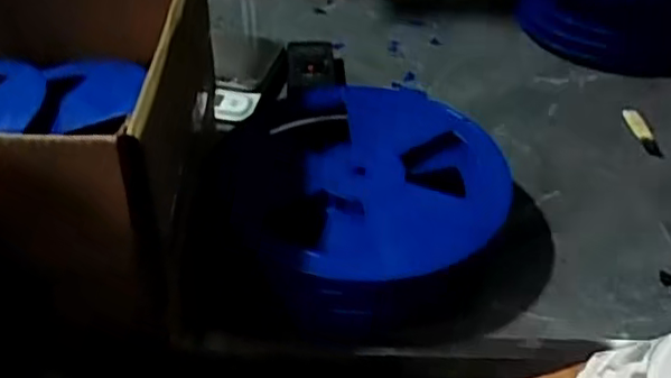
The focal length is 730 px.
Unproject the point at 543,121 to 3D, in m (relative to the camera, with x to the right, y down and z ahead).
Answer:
(0.294, -0.095, 1.043)

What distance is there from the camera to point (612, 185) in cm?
93.0

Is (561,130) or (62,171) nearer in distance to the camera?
(62,171)

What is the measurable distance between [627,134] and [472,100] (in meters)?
0.218

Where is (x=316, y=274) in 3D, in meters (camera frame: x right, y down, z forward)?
(-0.018, 0.081, 0.692)

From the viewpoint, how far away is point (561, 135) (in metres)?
1.023

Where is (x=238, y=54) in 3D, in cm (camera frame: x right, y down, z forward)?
(-15.1, -20.8, 112.9)

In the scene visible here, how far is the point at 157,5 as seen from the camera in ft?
2.833

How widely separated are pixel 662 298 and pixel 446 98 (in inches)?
17.72

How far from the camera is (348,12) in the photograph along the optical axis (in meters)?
1.299

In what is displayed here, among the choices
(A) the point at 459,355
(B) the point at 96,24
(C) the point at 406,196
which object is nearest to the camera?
(A) the point at 459,355

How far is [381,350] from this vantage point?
72.3 centimetres

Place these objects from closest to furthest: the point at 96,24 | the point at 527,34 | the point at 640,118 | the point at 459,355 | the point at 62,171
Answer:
the point at 62,171, the point at 459,355, the point at 96,24, the point at 640,118, the point at 527,34

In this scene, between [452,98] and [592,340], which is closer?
[592,340]

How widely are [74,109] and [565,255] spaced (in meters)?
0.578

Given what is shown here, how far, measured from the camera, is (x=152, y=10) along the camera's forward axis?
0.871m

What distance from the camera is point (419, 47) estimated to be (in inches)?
46.60

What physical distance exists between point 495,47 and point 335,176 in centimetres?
46.8

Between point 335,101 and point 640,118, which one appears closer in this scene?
point 335,101

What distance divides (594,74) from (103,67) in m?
0.729

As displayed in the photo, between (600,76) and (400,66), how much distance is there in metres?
0.307

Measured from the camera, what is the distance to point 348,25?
4.139 feet

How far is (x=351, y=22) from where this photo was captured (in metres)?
1.267
